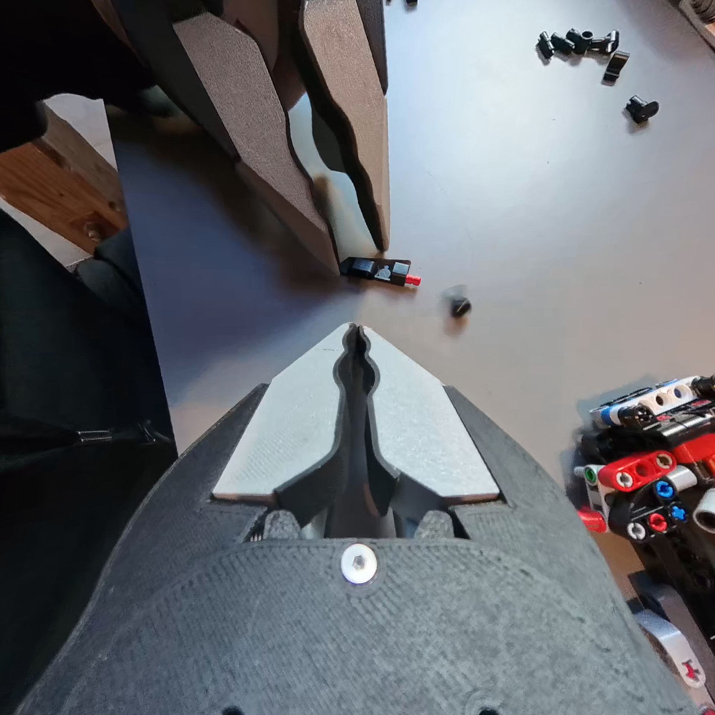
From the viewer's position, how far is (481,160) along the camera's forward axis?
17.7 centimetres

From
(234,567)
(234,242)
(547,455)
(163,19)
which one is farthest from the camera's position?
(234,242)

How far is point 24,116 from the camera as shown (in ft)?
0.770

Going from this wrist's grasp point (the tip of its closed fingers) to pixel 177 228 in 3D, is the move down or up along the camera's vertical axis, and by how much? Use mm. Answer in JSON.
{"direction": "up", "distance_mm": 64}

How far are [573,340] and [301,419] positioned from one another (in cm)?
14.0

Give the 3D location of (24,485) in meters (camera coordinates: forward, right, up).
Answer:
(0.136, -0.151, -0.058)

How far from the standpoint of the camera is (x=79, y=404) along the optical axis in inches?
6.66

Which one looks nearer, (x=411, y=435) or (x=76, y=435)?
(x=411, y=435)

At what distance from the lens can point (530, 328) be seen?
15.0 centimetres

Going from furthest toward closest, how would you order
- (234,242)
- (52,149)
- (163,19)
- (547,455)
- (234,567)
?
1. (52,149)
2. (234,242)
3. (547,455)
4. (163,19)
5. (234,567)

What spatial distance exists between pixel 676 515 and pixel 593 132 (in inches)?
7.94

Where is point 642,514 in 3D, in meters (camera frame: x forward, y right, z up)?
(0.102, 0.097, -0.053)

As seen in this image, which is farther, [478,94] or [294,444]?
[478,94]

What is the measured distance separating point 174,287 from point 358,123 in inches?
5.05

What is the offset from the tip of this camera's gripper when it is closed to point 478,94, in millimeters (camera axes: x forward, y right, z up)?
(37, 77, 152)

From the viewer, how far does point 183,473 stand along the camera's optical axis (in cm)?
6.8

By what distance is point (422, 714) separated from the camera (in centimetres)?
3.6

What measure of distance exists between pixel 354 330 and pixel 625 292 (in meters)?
0.139

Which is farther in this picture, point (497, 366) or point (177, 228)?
point (177, 228)

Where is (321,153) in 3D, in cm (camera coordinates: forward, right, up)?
(17.6, -2.1, 12.0)

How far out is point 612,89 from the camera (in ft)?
0.596

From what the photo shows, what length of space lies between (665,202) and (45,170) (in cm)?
108.0

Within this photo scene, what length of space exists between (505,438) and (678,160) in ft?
0.690

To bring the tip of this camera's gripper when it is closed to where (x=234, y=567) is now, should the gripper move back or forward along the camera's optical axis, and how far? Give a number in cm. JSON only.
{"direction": "back", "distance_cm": 10.4}

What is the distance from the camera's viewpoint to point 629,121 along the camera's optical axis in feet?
0.574

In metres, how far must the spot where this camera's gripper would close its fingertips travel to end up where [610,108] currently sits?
0.204

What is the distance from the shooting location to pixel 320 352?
11.2 centimetres
